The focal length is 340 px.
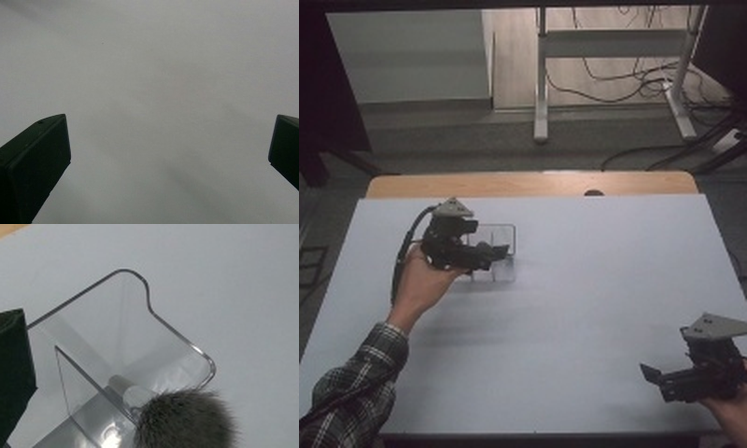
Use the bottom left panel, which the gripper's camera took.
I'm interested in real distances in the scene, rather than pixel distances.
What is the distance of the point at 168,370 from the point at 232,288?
0.156 meters

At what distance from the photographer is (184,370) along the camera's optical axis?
0.519 feet

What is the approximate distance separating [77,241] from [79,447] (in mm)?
189

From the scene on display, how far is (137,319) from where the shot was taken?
0.165 meters

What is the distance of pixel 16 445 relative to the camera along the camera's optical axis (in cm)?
19.7

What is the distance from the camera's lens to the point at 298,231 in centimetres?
36.3

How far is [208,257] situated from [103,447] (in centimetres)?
20.1

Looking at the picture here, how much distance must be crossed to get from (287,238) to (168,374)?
254mm

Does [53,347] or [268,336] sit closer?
[53,347]

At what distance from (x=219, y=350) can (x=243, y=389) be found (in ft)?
0.116

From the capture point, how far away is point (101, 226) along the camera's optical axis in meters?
0.328

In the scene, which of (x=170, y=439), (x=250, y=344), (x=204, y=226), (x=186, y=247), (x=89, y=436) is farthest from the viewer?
(x=204, y=226)

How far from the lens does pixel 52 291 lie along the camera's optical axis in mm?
272

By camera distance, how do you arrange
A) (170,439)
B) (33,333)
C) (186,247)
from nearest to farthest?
(170,439)
(33,333)
(186,247)

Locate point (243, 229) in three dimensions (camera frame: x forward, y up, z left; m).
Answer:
(0.352, 0.108, -0.096)

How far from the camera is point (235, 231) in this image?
349mm

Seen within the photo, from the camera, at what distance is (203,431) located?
8.3 centimetres

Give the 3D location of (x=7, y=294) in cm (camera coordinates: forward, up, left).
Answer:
(26.6, 3.2, 11.1)

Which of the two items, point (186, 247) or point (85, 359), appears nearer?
point (85, 359)

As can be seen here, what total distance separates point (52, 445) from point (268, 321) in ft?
0.635

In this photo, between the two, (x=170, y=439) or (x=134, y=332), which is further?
(x=134, y=332)

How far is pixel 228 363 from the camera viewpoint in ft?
0.823

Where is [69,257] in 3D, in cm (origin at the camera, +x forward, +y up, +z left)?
(29.8, 6.8, 6.9)
